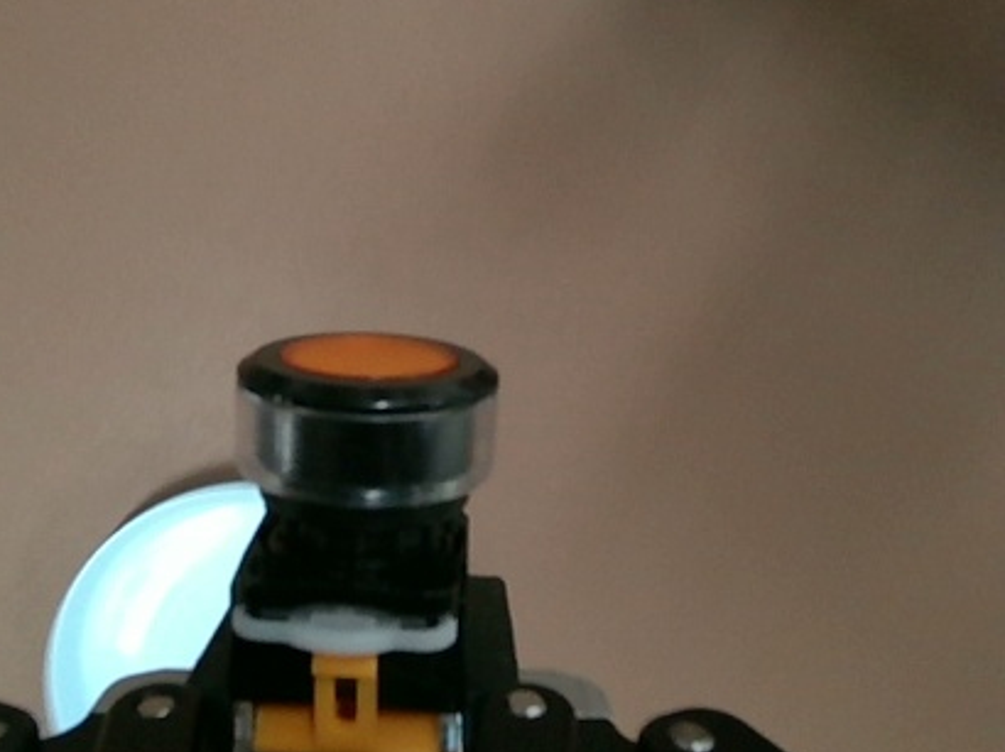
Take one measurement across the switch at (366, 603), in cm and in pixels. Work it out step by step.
Real size ~ 2.8 cm
Edges: (234, 599), (462, 606)
Apparent size = sqrt((462 - 234)**2 + (606 - 599)**2) = 228 px
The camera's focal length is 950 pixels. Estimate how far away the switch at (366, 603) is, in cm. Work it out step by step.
Depth = focal length * real size / apparent size = 950 * 2.8 / 228 = 11.7 cm
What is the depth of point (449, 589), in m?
0.12
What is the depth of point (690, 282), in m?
0.40
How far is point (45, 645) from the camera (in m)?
0.43
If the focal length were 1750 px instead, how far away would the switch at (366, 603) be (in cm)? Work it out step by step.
Depth = focal length * real size / apparent size = 1750 * 2.8 / 228 = 21.5 cm
